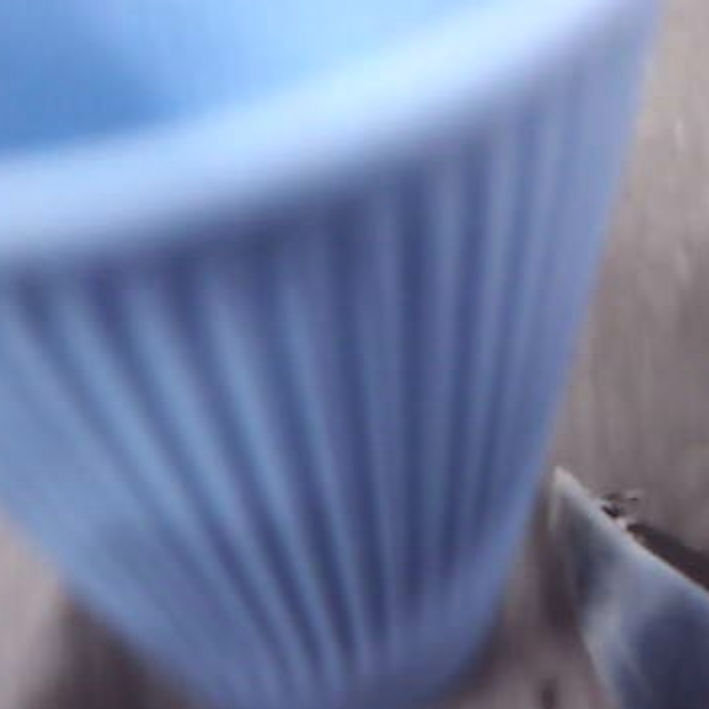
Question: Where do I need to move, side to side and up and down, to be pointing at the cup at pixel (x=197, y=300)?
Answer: Go 0.3cm to the left and 5.6cm up.

